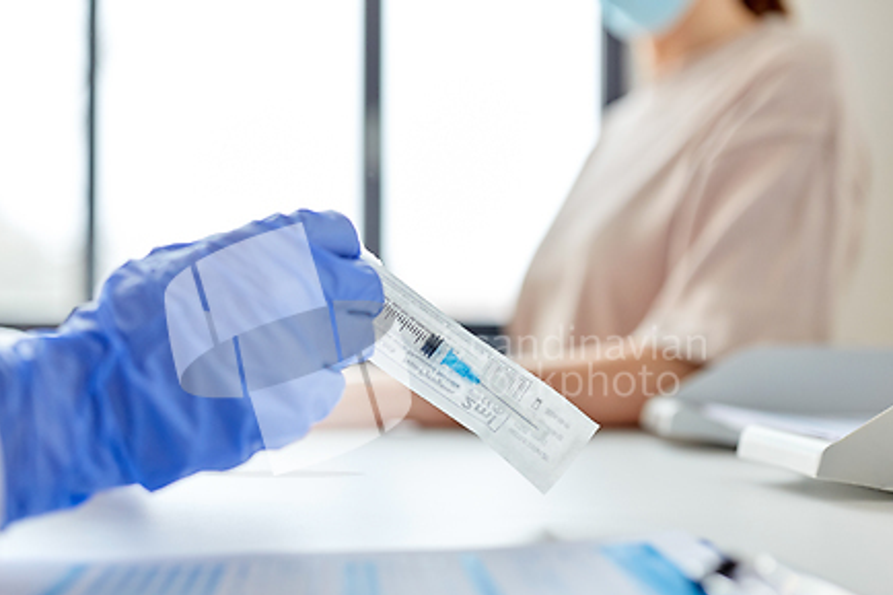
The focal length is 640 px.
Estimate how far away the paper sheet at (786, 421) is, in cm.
42.0
